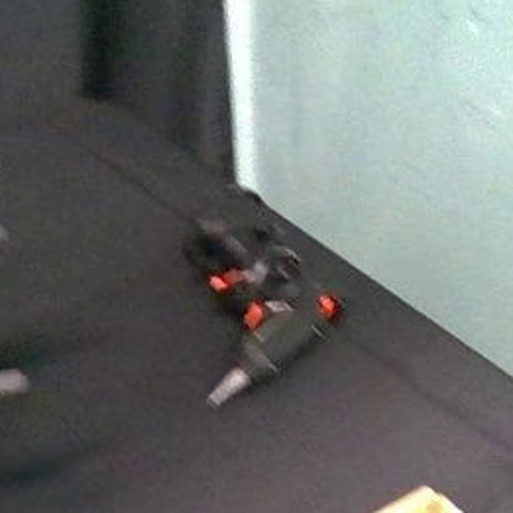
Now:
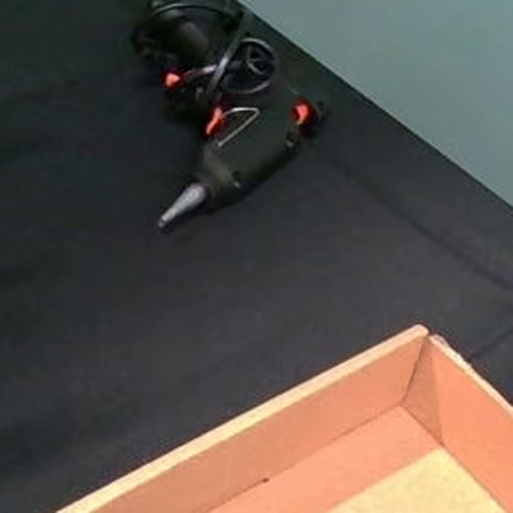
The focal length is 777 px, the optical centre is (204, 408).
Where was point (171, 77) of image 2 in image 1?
[215, 279]
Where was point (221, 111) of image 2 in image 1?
[257, 306]
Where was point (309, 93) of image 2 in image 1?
[332, 288]
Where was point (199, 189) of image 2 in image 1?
[242, 375]
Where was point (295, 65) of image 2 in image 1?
[319, 266]
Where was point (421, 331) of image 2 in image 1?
[428, 491]
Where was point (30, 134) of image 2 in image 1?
[101, 330]
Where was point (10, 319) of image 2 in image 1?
[89, 488]
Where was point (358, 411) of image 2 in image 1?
out of view
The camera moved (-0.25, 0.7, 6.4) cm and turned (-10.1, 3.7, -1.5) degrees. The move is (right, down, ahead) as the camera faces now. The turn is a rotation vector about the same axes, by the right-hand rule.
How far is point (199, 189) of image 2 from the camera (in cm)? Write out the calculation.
Same point in image 1: (242, 375)
Lens distortion: small
Corrected for the turn = (242, 375) rotated by (10.1, -3.7, 1.5) degrees = (195, 236)
Shift in y = 236 − 189 = 47 px
Pixels from centre = 236 − 408 = -172 px
Depth = (focal length × move down − pixels from centre × move ahead) / shift = (777 × 0.7 − (-172) × 6.4) / 47 = (543.9 − (-1100.8)) / 47 = 1644.7 / 47 = 35.0 cm
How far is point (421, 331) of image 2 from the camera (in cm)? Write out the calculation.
Same point in image 1: (428, 491)
Lens distortion: small
Corrected for the turn = (428, 491) rotated by (10.1, -3.7, 1.5) degrees = (373, 358)
Shift in x = 373 − 421 = -48 px
Pixels from centre = 373 − 204 = 169 px
Depth = (focal length × move right − pixels from centre × move ahead) / shift = (777 × (-0.25) − 169 × 6.4) / (-48) = (-194.25 − 1081.6) / (-48) = -1275.85 / (-48) = 26.6 cm
